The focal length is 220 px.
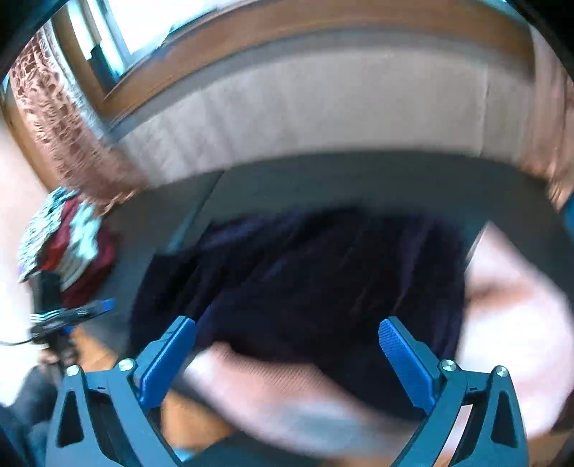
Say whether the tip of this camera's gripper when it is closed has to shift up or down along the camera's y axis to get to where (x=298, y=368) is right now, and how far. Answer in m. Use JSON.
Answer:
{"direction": "down", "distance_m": 0.095}

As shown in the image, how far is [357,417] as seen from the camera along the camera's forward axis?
165 mm

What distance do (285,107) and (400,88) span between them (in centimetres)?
25.3

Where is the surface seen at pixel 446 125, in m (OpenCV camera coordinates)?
(0.339, -0.261, 0.324)

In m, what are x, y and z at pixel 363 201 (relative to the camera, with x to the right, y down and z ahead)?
(0.131, -0.079, 0.357)

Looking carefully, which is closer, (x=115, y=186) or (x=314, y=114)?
(x=314, y=114)

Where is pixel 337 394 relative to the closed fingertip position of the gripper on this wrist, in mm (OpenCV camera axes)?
(51, 115, 58)

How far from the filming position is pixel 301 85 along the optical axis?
14.56 inches

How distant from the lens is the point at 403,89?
0.310m

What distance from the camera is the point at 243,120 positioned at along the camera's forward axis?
465mm

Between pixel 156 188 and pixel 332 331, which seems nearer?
pixel 332 331

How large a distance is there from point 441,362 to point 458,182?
0.418m

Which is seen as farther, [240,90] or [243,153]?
[243,153]

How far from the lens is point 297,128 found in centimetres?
45.8

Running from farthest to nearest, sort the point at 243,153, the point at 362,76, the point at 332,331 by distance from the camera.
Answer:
1. the point at 243,153
2. the point at 362,76
3. the point at 332,331

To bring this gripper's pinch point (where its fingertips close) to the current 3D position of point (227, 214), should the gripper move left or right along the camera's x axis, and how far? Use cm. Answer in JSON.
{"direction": "left", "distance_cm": 12.3}

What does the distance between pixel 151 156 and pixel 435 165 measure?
809 millimetres

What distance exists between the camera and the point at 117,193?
67.8cm

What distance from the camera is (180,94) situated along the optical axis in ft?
1.354

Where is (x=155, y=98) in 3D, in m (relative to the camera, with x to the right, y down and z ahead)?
(-0.357, -0.405, 0.416)

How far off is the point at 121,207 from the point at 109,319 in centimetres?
58.4

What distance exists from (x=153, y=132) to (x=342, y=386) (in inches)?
29.44

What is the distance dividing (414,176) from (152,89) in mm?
669

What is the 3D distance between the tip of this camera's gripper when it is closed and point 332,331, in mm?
127

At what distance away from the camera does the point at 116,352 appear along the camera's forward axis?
0.948 feet

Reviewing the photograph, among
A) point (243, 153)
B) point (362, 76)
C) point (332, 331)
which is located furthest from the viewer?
point (243, 153)

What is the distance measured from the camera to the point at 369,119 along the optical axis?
392mm
